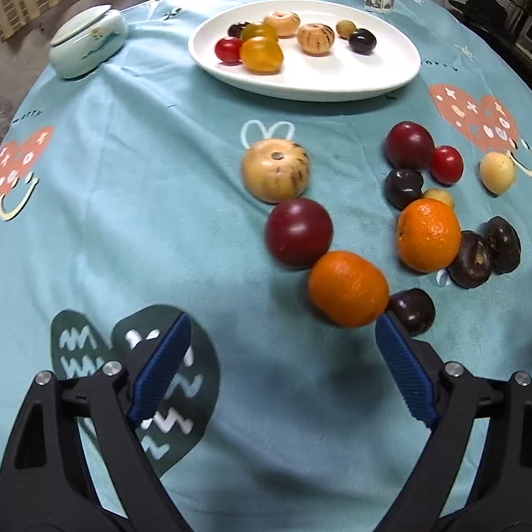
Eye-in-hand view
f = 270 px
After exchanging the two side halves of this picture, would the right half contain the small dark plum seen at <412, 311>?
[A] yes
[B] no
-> [B] no
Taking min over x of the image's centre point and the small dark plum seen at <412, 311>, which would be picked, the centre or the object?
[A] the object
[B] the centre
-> [B] the centre
